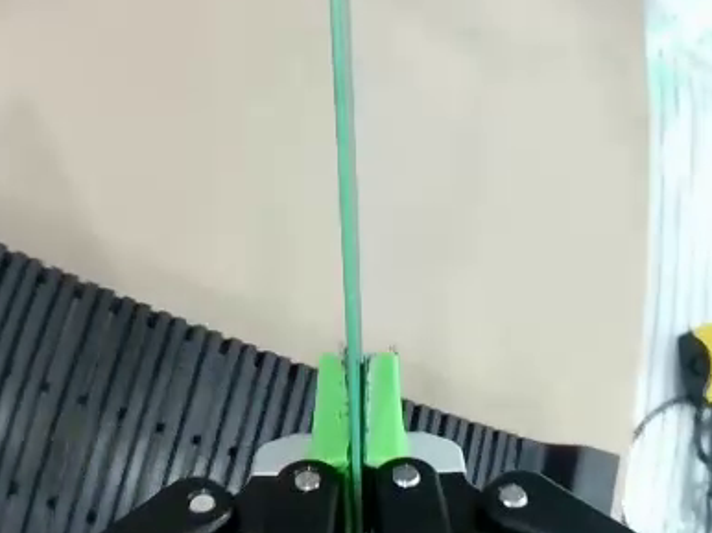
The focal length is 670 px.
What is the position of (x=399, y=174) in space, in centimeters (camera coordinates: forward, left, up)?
(36.0, -2.4, 5.0)

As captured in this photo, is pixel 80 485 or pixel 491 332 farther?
pixel 491 332

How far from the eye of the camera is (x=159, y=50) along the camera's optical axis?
0.309 meters

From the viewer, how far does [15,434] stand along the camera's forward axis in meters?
0.226

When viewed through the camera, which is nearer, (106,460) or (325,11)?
(106,460)

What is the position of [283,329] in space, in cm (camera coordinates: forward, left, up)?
(31.0, 3.4, -2.9)

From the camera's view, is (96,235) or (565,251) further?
(565,251)

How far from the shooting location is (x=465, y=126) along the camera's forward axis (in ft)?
1.277

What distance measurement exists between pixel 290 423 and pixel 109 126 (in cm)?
15.7

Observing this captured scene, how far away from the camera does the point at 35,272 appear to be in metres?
0.243

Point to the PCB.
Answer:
[340, 166]

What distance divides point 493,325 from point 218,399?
0.167 m

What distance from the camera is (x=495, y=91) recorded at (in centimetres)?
40.8

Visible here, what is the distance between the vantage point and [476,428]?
0.318m

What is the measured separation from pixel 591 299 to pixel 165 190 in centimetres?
26.7

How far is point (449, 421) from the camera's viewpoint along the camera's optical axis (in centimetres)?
31.1

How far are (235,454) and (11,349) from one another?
0.322 ft

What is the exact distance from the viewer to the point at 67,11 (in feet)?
0.951
